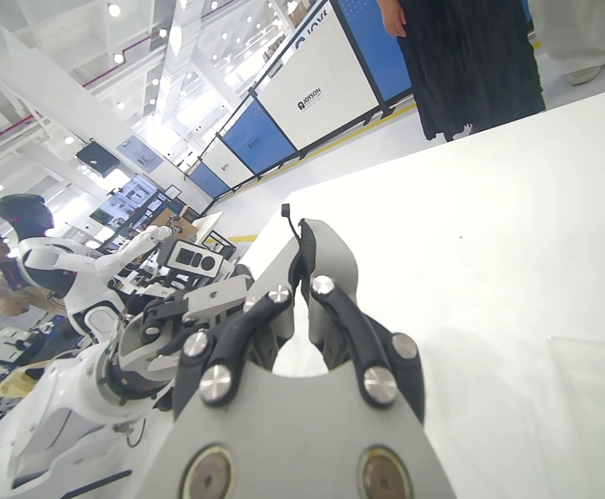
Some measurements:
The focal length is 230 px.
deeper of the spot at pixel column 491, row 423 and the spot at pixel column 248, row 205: the spot at pixel column 248, row 205
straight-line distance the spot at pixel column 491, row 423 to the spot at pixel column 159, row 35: 599 centimeters
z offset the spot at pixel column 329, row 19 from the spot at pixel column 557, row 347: 162 centimeters
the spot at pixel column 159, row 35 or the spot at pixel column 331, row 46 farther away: the spot at pixel column 159, row 35
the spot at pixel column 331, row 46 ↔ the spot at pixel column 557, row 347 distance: 255 centimeters
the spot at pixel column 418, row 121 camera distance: 176 centimeters
